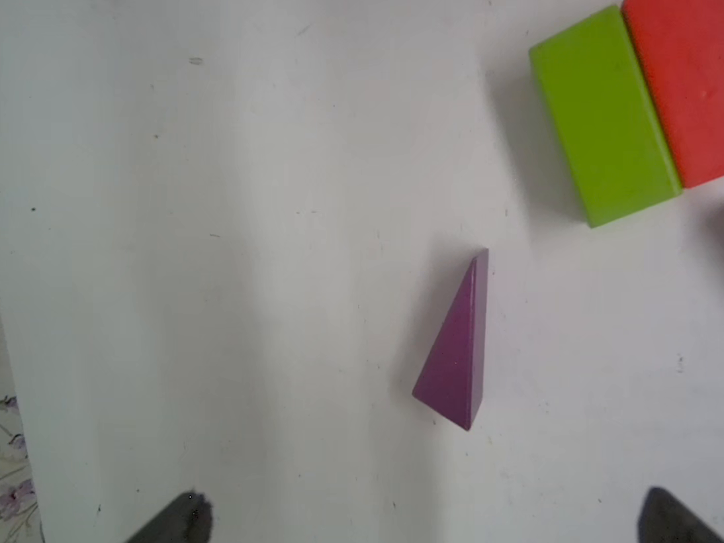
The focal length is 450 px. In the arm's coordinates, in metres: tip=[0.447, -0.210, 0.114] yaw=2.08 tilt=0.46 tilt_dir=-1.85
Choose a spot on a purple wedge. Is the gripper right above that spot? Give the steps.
Purple wedge: pixel (455, 356)
Going straight down, the gripper lands at: (505, 346)
Offset right in the picture ≈ -0.015 m
Offset up in the picture ≈ 0.005 m (as if seen from straight overhead; perspective puts the point's pixel below the landing spot)
Picture right, in the arm's axes = (cos(yaw), sin(yaw)) = (cos(2.08), sin(2.08)) = (-0.487, 0.873)
Picture up, in the arm's axes = (-sin(yaw), cos(yaw)) = (-0.873, -0.487)
Move = offset right × picture right + offset up × picture up = -0.015 × (-0.487, 0.873) + 0.005 × (-0.873, -0.487) = (0.003, -0.016) m
New position = tip + move = (0.447, -0.210) + (0.003, -0.016) = (0.450, -0.226) m
Distance to move = √(0.003² + (-0.016)²) = 0.016 m
Lined up (within 0.02 m)? 0.016 < 0.02, so yes
